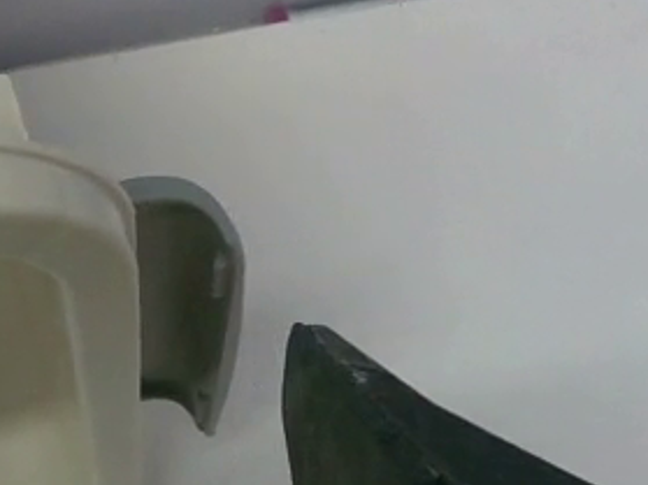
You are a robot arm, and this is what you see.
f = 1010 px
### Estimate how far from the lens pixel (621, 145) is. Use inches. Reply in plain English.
Pixel (621, 145) sits about 15.5 inches away.

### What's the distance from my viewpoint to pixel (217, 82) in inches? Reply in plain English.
About 14.4 inches.

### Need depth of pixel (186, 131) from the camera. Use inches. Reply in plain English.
14.0 inches from the camera.

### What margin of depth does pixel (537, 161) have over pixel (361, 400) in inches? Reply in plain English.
10.7 inches more distance.

